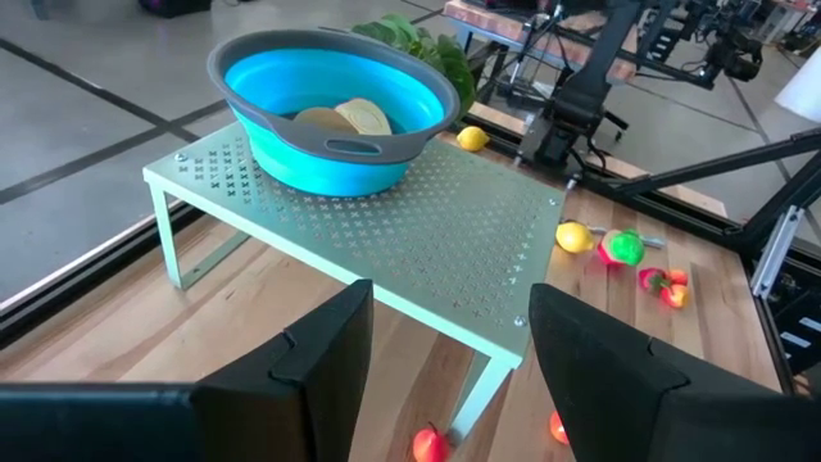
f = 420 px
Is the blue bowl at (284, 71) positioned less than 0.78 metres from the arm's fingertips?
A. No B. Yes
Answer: B
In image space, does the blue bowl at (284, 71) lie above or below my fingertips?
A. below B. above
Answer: B
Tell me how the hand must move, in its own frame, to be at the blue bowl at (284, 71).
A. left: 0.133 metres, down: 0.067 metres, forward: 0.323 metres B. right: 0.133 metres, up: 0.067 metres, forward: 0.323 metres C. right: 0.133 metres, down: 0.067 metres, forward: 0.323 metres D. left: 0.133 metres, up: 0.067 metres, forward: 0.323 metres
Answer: D
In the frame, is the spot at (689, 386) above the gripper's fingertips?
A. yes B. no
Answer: B
